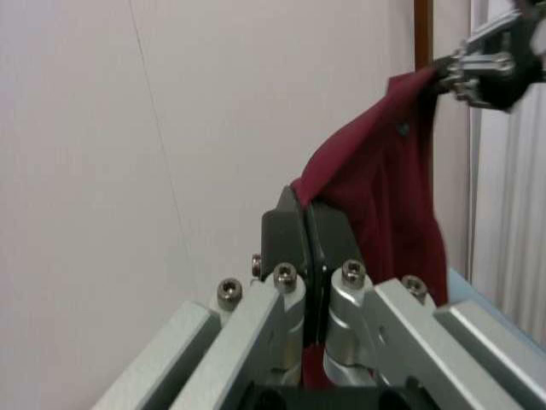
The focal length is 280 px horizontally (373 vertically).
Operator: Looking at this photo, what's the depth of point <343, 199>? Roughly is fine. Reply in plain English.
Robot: Close to 6 inches.
